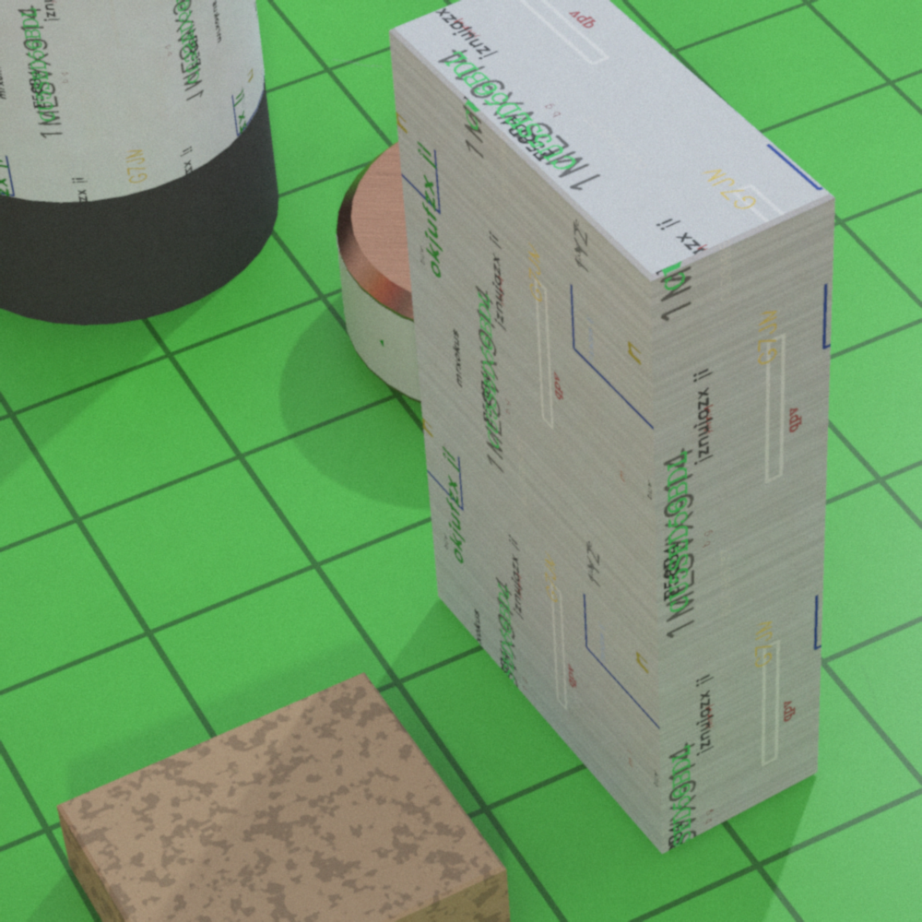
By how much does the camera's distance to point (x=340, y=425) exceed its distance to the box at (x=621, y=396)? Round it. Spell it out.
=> eighteen centimetres
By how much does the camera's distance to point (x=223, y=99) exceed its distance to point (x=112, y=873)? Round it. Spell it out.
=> thirteen centimetres
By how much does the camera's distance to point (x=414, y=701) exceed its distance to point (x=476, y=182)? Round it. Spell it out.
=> ten centimetres
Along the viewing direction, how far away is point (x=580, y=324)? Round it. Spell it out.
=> sixty-one centimetres
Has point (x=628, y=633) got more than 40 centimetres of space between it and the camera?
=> yep
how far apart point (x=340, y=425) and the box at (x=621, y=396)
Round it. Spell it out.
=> nineteen centimetres
